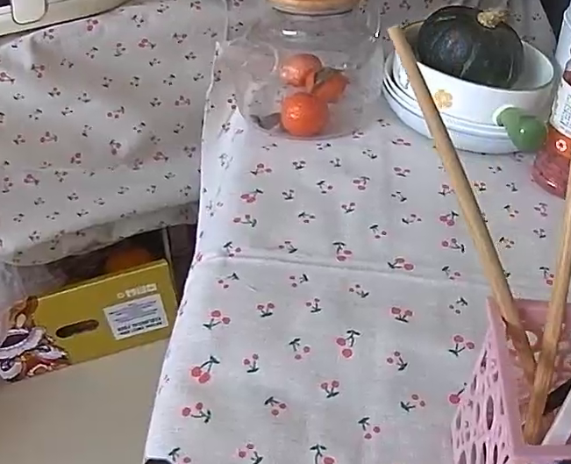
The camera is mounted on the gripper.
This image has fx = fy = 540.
<question>Now determine: the cherry-print tablecloth at x=334, y=389 or the green squash at x=470, y=64, which is farther from the camera?</question>
<answer>the green squash</answer>
<question>The pink perforated holder at x=527, y=450 — depth (centimetres)? No need to be exact.</question>
<answer>16 cm</answer>
<question>How far is the point at x=236, y=431 from me, looking through this camera (centimetres)? No need to be exact.</question>
<answer>27 cm</answer>
<question>Say the depth of the point at x=219, y=11. I need it in centimetres. No need to be exact.</question>
<answer>55 cm</answer>
